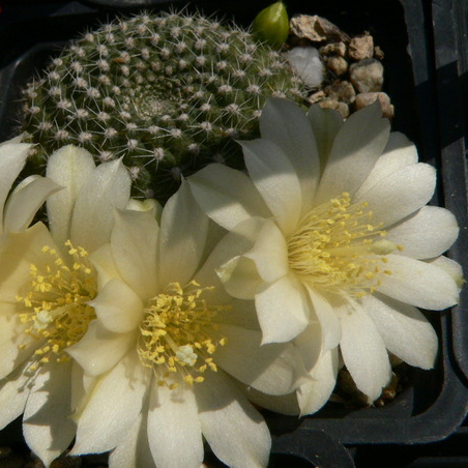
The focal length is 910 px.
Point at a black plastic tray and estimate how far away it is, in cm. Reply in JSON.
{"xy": [412, 117], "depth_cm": 13.6}
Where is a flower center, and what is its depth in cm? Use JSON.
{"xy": [59, 302], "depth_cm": 10.5}
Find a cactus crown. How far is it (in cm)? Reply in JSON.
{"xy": [156, 95], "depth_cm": 12.4}
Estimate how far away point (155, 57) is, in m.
0.13
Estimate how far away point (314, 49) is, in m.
0.14
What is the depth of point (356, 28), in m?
0.15
